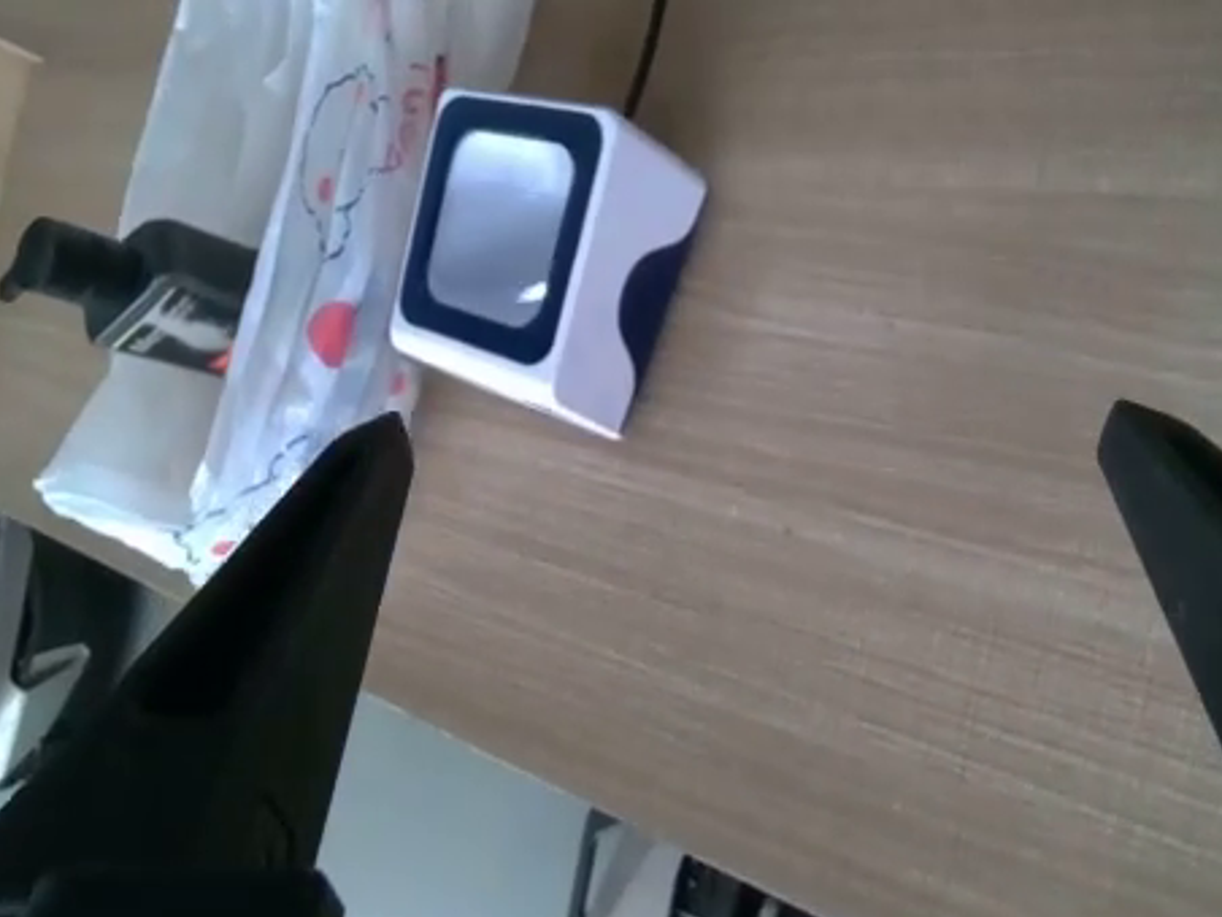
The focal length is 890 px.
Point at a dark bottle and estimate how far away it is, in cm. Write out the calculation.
Position in the image: (155, 282)
Edges: (106, 347), (141, 225)
Size in pixels = √((141 - 106)² + (347 - 225)²) = 127 px
True size ≈ 5.6 cm
Depth = focal length × true size / size in pixels = 890 × 5.6 / 127 = 39.2 cm
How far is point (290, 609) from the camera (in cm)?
8.8
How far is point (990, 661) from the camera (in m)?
0.259
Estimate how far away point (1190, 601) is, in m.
0.102
